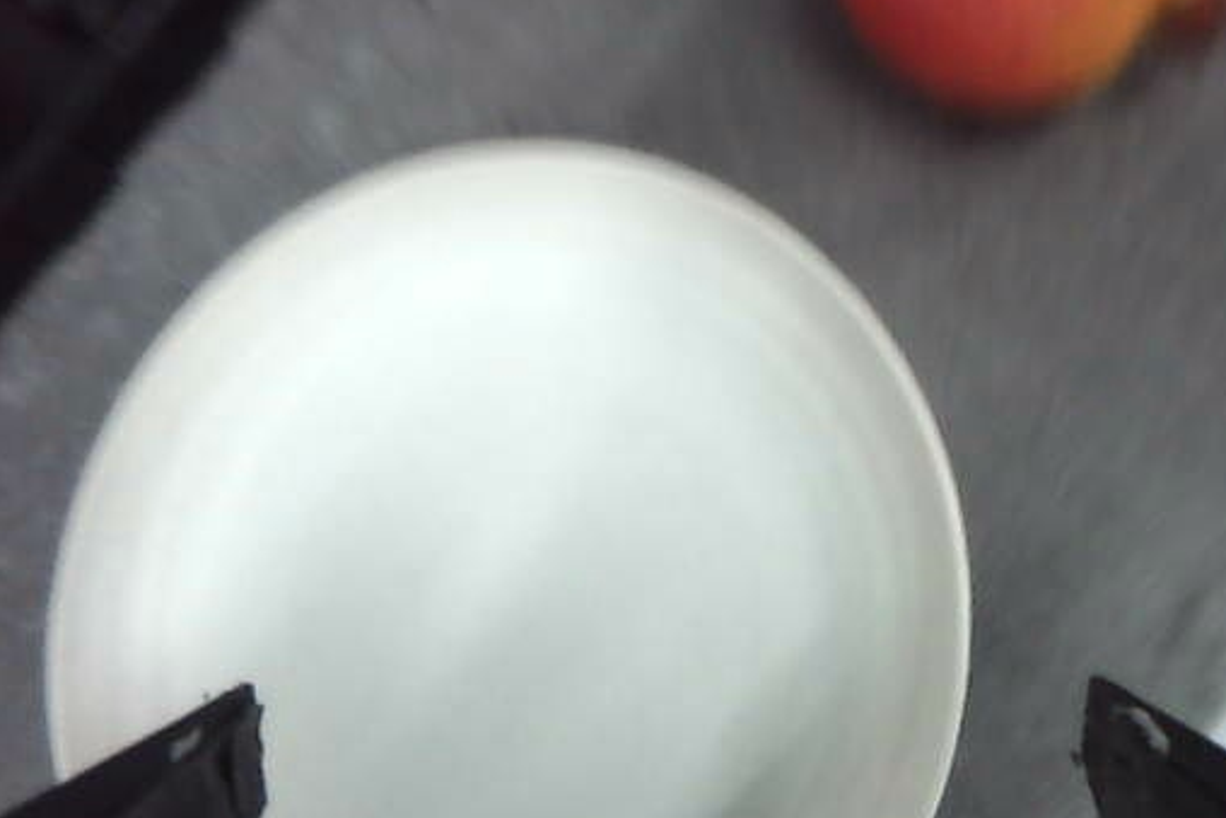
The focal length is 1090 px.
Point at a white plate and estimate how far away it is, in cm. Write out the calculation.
Position in the image: (529, 464)
Edges: (56, 587), (966, 587)
Apparent span = 966 - 56 = 910 px
Real span ≈ 20.3 cm
Distance from the camera = focal length * real span / apparent span = 1090 * 20.3 / 910 = 24.3 cm
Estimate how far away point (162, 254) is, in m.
0.298
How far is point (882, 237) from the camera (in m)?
0.254
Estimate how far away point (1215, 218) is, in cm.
23.7
